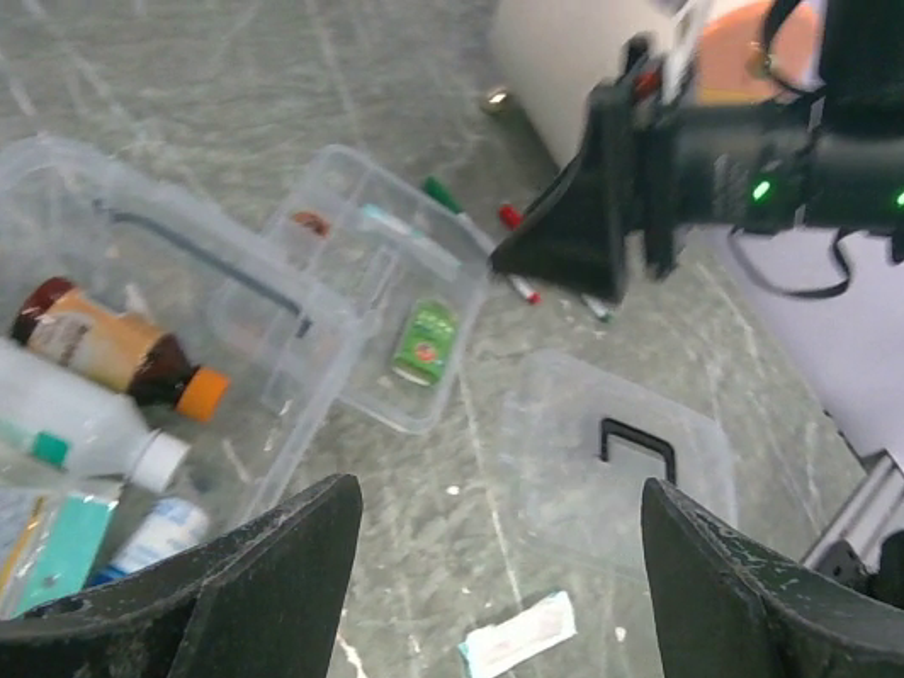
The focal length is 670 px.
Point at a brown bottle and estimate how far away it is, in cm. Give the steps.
Location: (121, 352)
Endpoints: (106, 384), (140, 316)
Span in pixels = √((140 - 106)² + (384 - 316)²) = 76 px
Real span ≈ 4.1 cm
Depth = focal length · real span / span in pixels = 670 · 4.1 / 76 = 36.1 cm
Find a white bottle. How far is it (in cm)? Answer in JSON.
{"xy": [102, 425], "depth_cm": 31.9}
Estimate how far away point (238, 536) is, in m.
0.103
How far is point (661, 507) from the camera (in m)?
0.126
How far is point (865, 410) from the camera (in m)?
0.790
